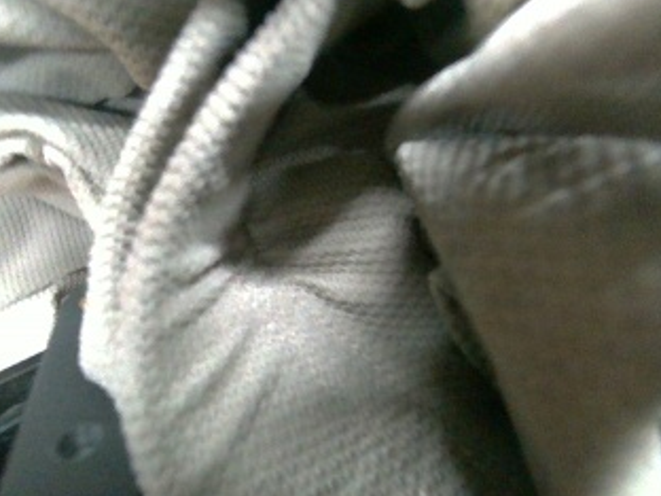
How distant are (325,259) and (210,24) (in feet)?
0.131

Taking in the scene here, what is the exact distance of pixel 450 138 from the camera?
70 mm

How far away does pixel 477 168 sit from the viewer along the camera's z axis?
0.065 meters

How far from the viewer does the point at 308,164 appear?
0.085 metres

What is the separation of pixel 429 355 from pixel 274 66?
48 mm

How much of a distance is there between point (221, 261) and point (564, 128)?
0.054 m

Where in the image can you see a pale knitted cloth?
(280, 314)

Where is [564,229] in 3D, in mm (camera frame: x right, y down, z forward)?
(28, -2, 57)

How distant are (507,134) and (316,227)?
33mm

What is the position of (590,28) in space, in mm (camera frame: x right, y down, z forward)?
(33, -28, 60)

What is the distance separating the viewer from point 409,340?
0.073 m

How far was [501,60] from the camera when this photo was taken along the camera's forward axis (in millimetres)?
65

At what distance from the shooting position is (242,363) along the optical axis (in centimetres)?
6.6

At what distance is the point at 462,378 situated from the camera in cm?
6.9

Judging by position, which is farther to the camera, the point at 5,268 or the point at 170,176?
the point at 5,268

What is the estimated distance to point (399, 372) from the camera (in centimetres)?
6.9
